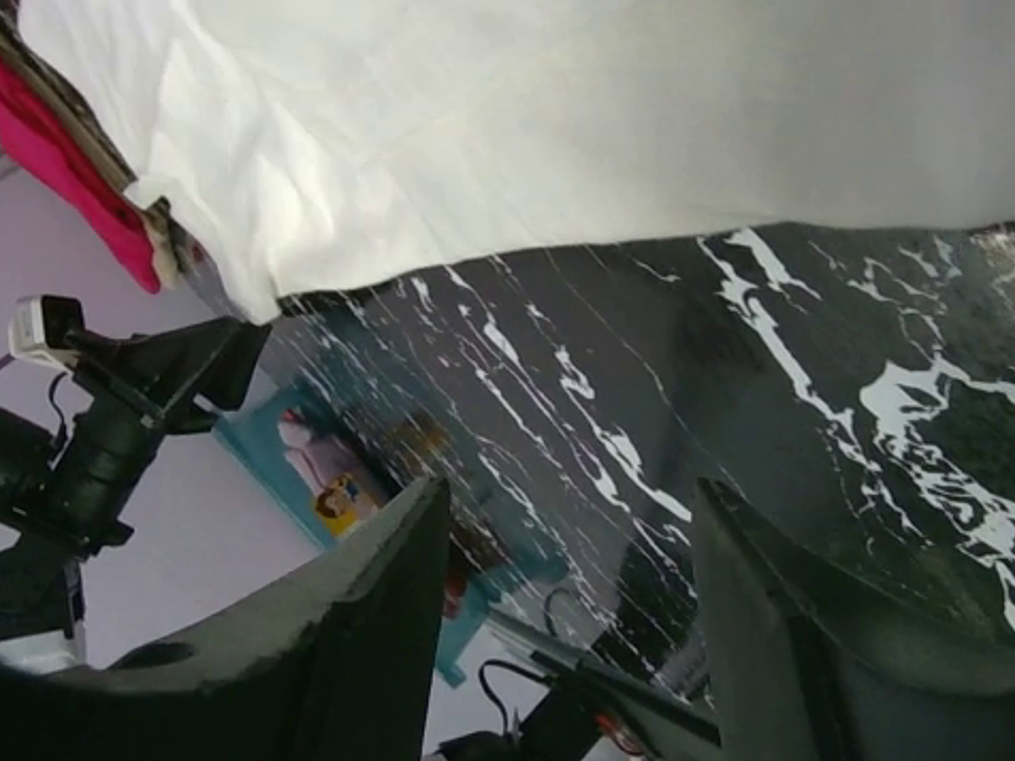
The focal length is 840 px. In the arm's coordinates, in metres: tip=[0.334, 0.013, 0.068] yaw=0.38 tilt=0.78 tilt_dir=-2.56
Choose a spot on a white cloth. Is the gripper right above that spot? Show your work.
White cloth: at (378, 71)
Spot straight below the gripper: (777, 294)
Gap right in the image: about -0.105 m
Gap up in the image: about 0.011 m
Image right, in the arm's axes = (cos(yaw), sin(yaw)) = (cos(0.38), sin(0.38)) = (0.929, 0.371)
Image up, in the arm's axes = (-sin(yaw), cos(yaw)) = (-0.371, 0.929)
Move = gap right * image right + gap up * image up = -0.105 * (0.929, 0.371) + 0.011 * (-0.371, 0.929) = (-0.102, -0.029) m
New position = tip + move = (0.334, 0.013) + (-0.102, -0.029) = (0.232, -0.016) m
Distance to move = sqrt((-0.102)^2 + (-0.029)^2) = 0.106 m
Lined up (within 0.02 m)? 0.106 >= 0.02, so no
